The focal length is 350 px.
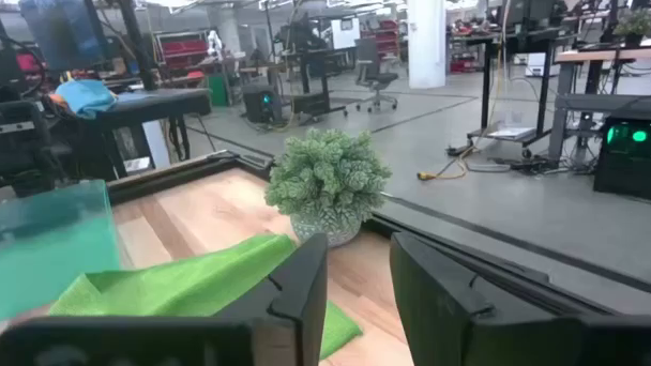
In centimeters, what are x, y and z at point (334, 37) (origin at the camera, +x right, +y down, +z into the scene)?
(12.9, -204.8, 489.6)

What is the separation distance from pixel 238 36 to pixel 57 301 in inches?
200.29

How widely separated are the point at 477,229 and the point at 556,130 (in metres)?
1.383

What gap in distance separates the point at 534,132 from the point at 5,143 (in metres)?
3.730

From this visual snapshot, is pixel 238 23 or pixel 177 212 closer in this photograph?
pixel 177 212

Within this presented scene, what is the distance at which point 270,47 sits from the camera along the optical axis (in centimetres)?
488.9

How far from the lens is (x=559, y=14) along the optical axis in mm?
2567

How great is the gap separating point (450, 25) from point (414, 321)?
6009mm

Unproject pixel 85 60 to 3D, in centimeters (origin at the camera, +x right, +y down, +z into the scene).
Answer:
(-61.8, -31.5, 88.0)

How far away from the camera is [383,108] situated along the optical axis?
509.1 centimetres

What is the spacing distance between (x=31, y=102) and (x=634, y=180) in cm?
289.5

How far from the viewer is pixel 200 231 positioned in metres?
0.515

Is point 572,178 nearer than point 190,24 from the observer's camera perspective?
Yes

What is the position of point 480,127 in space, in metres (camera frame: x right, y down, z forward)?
(1.685, -0.600, 3.772)

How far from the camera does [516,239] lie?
75.36 inches

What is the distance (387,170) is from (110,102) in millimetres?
859

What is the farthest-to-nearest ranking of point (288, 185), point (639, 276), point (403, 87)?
1. point (403, 87)
2. point (639, 276)
3. point (288, 185)

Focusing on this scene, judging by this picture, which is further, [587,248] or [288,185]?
[587,248]

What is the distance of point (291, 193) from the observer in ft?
1.270

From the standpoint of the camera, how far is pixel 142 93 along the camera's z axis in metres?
1.245

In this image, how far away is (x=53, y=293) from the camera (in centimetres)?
39.5

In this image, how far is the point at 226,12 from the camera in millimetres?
4771

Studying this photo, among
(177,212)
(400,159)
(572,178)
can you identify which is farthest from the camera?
(400,159)
